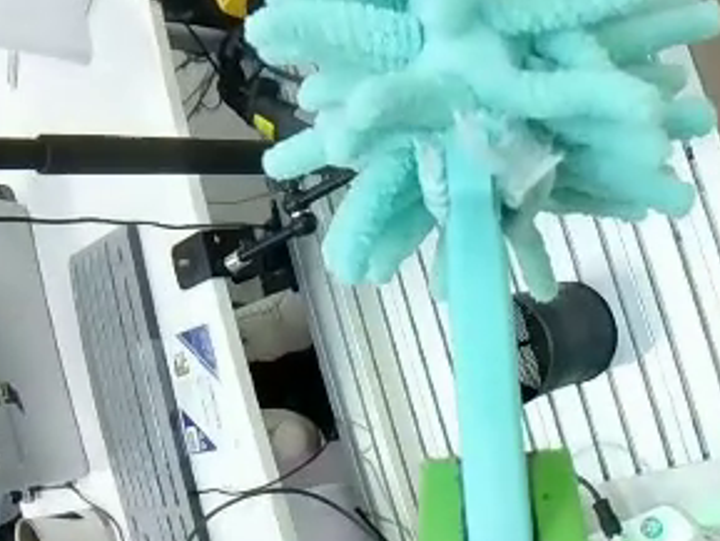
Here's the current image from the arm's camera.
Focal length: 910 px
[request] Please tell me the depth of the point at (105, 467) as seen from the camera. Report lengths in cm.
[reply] 90.0 centimeters.
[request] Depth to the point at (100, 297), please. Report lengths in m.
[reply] 0.885 meters.
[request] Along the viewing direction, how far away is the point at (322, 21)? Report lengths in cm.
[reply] 14.0 centimeters.
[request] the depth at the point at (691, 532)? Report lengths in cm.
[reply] 54.4 centimeters.
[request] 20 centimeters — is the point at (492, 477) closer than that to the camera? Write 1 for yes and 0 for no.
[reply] 1
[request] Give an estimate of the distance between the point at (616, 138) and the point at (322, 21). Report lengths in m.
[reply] 0.050 meters.
